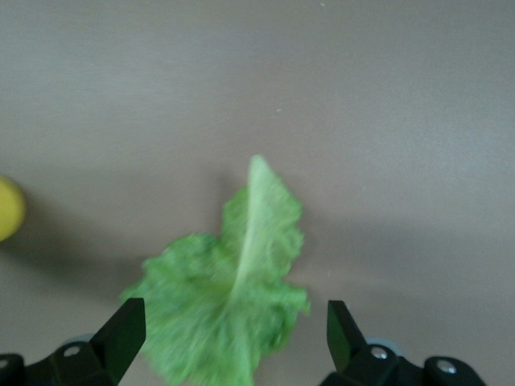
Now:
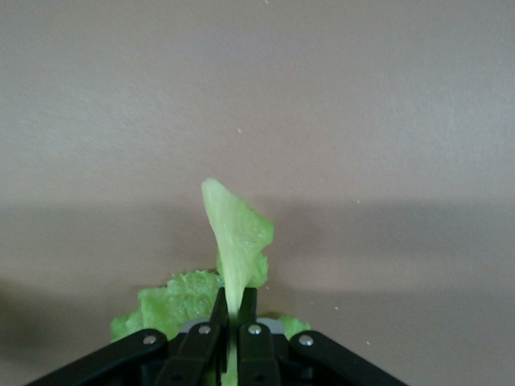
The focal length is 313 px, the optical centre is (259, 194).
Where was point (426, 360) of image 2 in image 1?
[392, 325]
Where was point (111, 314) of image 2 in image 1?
[141, 246]
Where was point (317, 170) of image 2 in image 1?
[336, 155]
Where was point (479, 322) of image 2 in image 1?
[440, 301]
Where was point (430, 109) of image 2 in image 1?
[436, 123]
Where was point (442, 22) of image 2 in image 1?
[458, 53]
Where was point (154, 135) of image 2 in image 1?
[207, 100]
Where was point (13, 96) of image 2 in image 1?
[89, 43]
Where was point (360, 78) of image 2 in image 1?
[385, 86]
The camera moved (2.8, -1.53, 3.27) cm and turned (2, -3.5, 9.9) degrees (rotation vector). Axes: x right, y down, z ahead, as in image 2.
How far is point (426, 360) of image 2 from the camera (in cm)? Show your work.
In image 1: (392, 325)
Lens distortion: small
Corrected for the turn = (392, 325) rotated by (-2, 3.5, -9.9) degrees = (440, 314)
Parallax in y = 314 - 360 = -46 px
Pixels from centre = 314 - 194 = 120 px
Depth = (focal length * move down - pixels from centre * move ahead) / parallax = (313 * (-1.53) - 120 * 3.27) / (-46) = (-478.89 - 392.4) / (-46) = -871.29 / (-46) = 18.9 cm
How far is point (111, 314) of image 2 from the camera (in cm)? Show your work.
In image 1: (141, 246)
Lens distortion: small
Corrected for the turn = (141, 246) rotated by (-2, 3.5, -9.9) degrees = (173, 274)
Parallax in x = 173 - 111 = 62 px
Pixels from centre = 173 - 259 = -86 px
Depth = (focal length * move right - pixels from centre * move ahead) / parallax = (313 * 2.8 - (-86) * 3.27) / 62 = (876.4 - (-281.22)) / 62 = 1157.62 / 62 = 18.7 cm
